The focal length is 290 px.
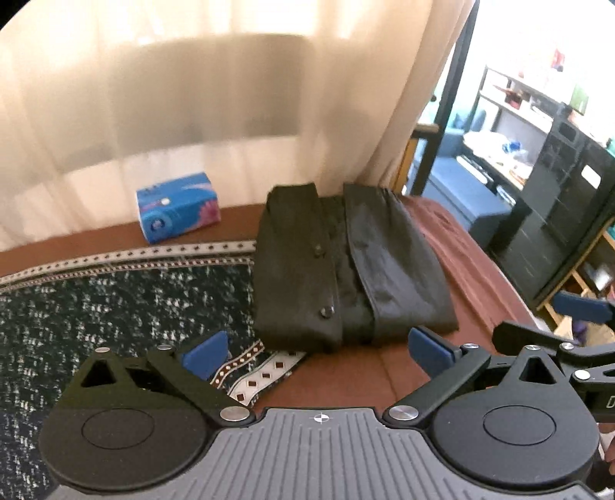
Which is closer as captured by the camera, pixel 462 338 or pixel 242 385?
pixel 242 385

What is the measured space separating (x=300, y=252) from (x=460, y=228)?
371 millimetres

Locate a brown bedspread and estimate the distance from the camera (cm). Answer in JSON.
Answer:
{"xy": [473, 269], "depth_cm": 45.9}

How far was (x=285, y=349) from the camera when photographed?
0.302 meters

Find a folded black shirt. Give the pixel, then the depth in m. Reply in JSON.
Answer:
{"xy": [346, 265], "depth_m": 0.358}

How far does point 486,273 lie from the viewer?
1.503ft

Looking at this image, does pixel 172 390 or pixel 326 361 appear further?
pixel 326 361

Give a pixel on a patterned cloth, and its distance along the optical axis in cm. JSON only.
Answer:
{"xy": [127, 300], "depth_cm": 32.9}

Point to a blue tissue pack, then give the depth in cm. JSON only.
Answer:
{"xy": [177, 208], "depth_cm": 39.5}

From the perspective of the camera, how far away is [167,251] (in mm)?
392

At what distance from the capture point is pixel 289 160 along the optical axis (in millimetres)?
472

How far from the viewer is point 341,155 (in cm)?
46.8

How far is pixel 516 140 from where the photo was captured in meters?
1.271

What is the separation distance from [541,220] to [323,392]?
57.43 inches

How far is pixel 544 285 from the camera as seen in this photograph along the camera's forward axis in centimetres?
115.9

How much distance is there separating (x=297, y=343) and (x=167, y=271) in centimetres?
22.3

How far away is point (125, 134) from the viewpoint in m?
0.336

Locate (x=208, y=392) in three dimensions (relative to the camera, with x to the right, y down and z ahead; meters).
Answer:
(-0.031, 0.035, 0.068)

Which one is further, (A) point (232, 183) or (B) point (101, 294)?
(A) point (232, 183)

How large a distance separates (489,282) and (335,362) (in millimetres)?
311

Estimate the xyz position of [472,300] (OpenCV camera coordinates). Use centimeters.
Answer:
(24.3, 6.0, 40.8)
